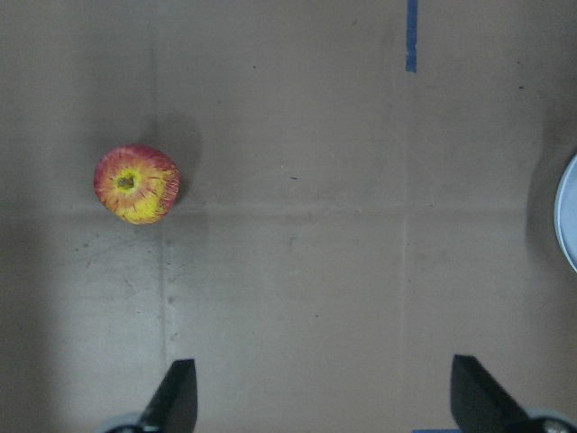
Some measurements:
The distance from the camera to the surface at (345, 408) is 44 centimetres.
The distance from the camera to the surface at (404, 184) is 42 centimetres.
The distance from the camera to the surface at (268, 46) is 40 centimetres.
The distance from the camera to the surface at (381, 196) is 42 centimetres.
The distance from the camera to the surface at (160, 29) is 40 centimetres.
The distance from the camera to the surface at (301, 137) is 41 centimetres.
